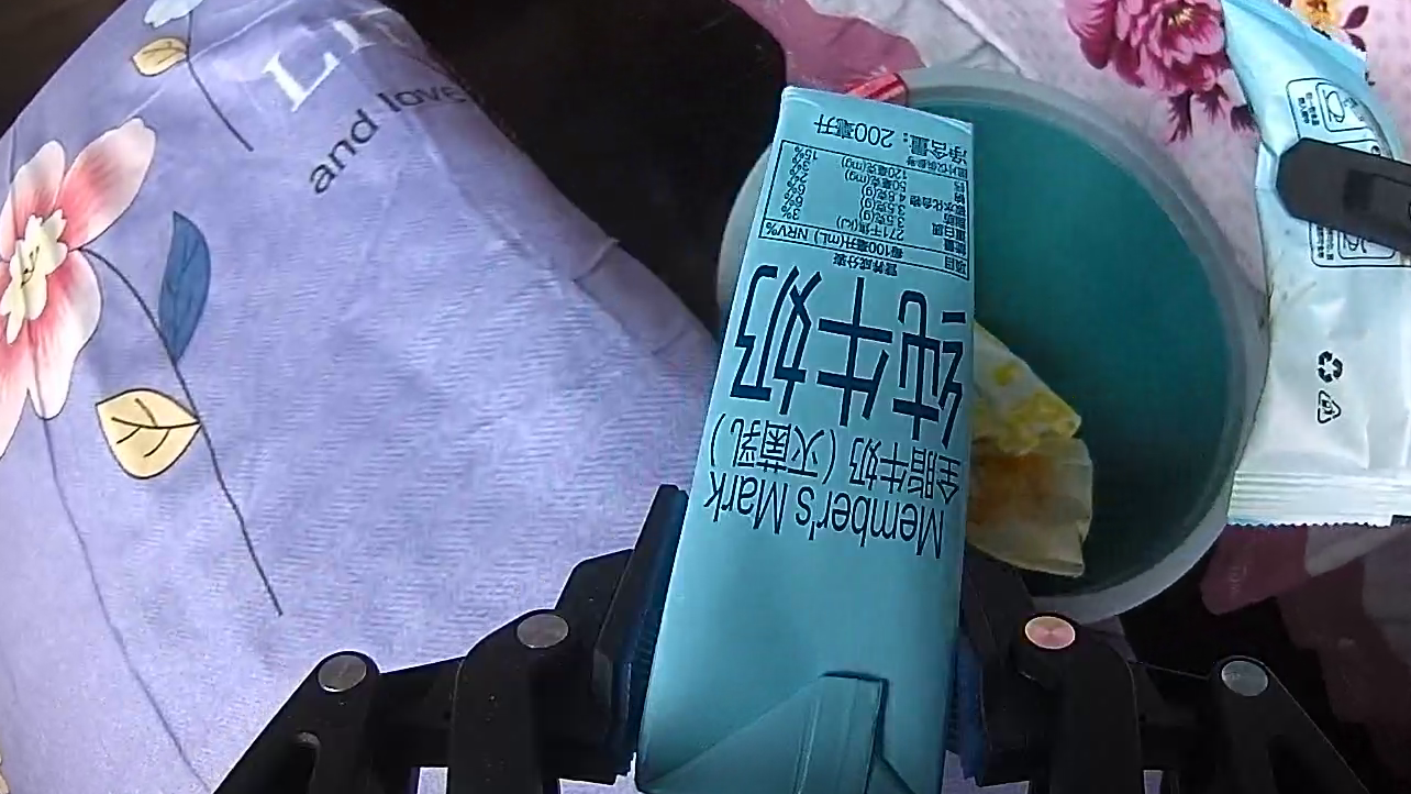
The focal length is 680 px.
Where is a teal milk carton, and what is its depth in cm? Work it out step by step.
Position in the image: (810, 461)
Endpoints: (701, 443), (967, 479)
Size in the image = √((967 - 701)² + (479 - 443)²) = 268 px
Real size ≈ 3.7 cm
Depth = focal length × real size / size in the image = 680 × 3.7 / 268 = 9.4 cm
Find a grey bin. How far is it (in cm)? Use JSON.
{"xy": [1244, 329], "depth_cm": 25.1}
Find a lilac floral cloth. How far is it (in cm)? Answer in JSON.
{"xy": [293, 329], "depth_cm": 15.7}
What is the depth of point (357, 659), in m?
0.07
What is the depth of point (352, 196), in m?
0.17
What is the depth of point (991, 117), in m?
0.29
